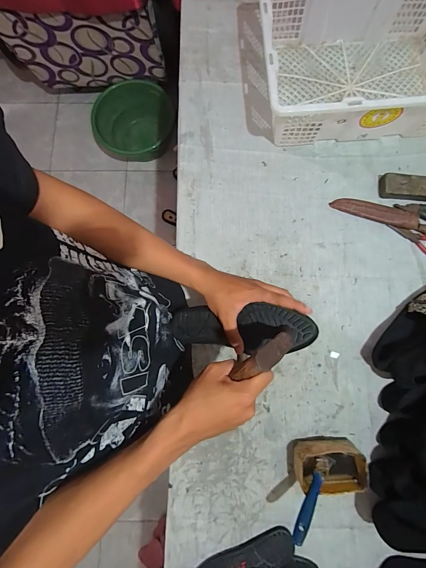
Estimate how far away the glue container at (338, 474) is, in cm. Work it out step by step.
Opposite edges: (288, 465), (367, 465)
Real size parallel to the image plane ≈ 15.0 cm
Apparent size = 367 - 288 = 79 px
Focal length ≈ 280 px
Depth = focal length · real size / apparent size = 280 · 15.0 / 79 = 53.2 cm
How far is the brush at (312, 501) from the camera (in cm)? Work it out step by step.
Opposite edges: (326, 456), (296, 546)
Real size parallel to the image plane ≈ 16.6 cm
Apparent size = √((326 - 296)² + (546 - 456)²) = 95 px
Depth = focal length · real size / apparent size = 280 · 16.6 / 95 = 48.9 cm
